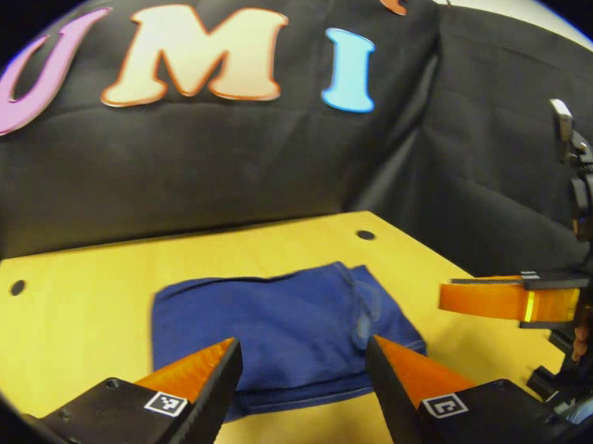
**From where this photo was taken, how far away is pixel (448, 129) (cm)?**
73 centimeters

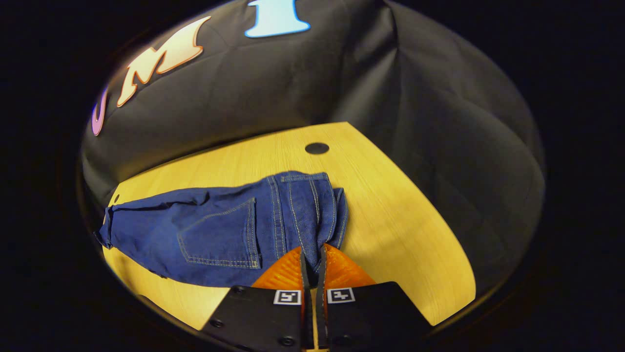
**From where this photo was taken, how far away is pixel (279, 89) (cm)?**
34 centimeters

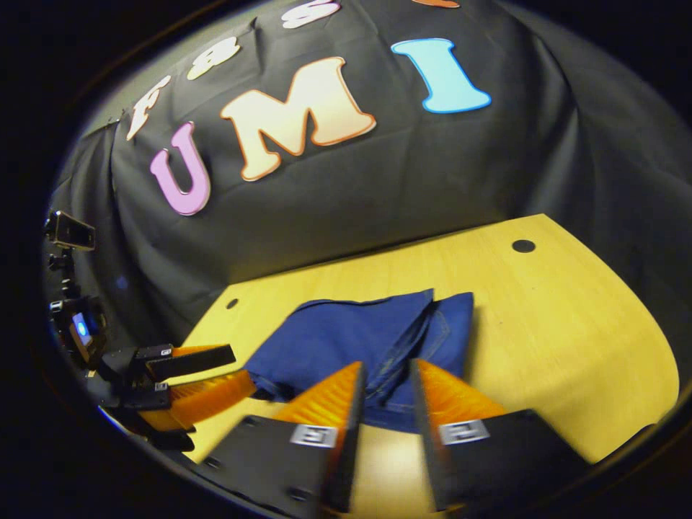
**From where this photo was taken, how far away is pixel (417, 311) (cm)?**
31 centimeters

